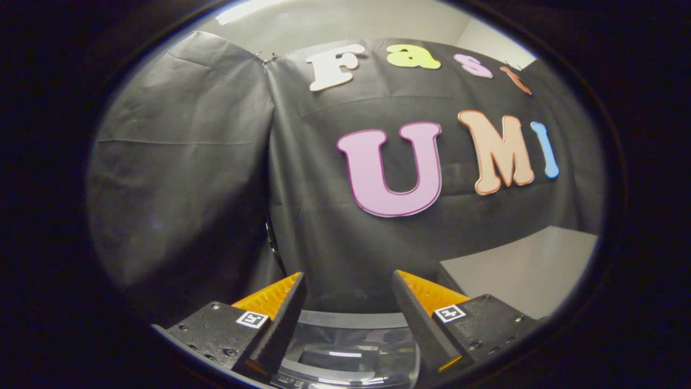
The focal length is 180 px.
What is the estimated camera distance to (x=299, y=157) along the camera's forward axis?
515 mm

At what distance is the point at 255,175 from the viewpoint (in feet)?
1.586

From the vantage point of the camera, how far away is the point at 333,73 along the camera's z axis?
17.98 inches

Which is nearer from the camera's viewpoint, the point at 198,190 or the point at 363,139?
the point at 198,190

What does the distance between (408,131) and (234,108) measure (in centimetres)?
51.6

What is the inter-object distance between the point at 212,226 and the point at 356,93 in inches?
23.78

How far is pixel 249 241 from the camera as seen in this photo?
18.19 inches

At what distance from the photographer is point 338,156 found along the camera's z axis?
48.6 cm

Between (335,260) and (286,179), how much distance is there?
319mm

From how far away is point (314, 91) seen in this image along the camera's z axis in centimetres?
49.2

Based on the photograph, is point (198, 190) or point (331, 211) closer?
point (198, 190)

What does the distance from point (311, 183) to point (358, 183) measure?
142mm

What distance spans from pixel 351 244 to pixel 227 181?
1.294 feet

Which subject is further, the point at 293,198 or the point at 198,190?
the point at 293,198

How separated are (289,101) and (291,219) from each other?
48.3 cm

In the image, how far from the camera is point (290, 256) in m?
0.525

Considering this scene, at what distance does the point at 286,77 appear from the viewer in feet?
1.672

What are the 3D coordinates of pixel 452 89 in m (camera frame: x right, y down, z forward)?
(0.329, -0.411, 0.377)

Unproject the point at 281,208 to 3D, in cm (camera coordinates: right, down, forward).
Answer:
(-21.5, 2.4, 53.0)

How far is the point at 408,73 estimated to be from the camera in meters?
0.406

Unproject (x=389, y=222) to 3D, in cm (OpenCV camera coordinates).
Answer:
(10.5, 6.2, 45.4)
